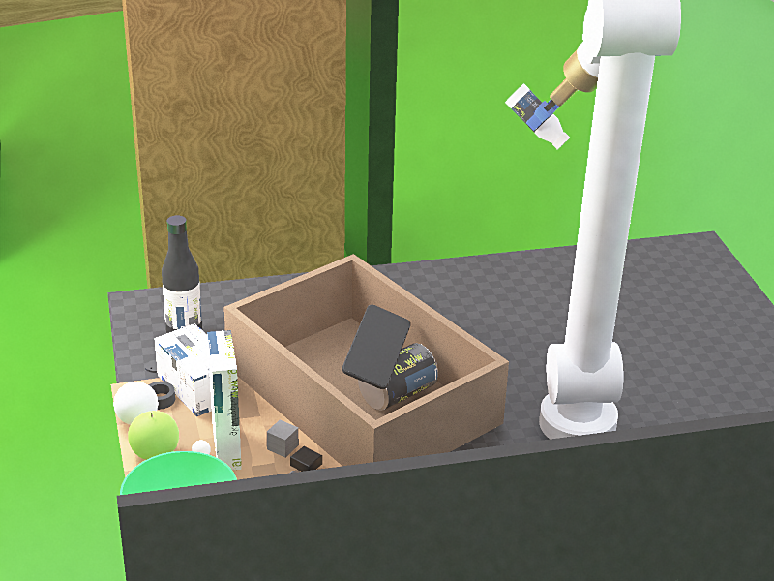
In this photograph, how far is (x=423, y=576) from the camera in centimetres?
167.2

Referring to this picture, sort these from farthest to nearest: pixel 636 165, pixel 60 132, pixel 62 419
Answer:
1. pixel 60 132
2. pixel 62 419
3. pixel 636 165

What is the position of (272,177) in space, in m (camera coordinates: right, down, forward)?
(-0.281, -0.276, 3.372)

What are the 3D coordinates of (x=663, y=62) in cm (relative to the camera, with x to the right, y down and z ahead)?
(104.4, -86.1, 520.2)

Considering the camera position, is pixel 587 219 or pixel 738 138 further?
pixel 738 138

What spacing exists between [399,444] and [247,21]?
1.456m

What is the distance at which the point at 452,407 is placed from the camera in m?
2.033

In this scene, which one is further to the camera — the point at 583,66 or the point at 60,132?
the point at 60,132

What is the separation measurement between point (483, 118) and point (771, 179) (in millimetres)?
993

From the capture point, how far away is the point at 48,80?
4.946 meters

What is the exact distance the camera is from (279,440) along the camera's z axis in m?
2.048

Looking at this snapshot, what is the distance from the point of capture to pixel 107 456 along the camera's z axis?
10.674 feet

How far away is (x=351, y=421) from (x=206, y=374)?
10.39 inches

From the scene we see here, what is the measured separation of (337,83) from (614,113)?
155.9 cm

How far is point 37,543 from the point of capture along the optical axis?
3008 millimetres

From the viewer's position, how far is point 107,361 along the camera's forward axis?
3.563 metres

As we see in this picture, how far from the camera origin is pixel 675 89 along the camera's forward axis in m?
5.006
